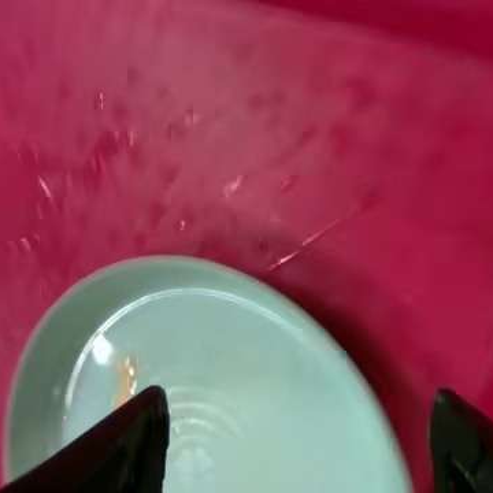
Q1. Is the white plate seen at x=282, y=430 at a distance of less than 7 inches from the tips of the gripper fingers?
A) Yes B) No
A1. A

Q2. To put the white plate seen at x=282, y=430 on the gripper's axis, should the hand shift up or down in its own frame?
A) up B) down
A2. B

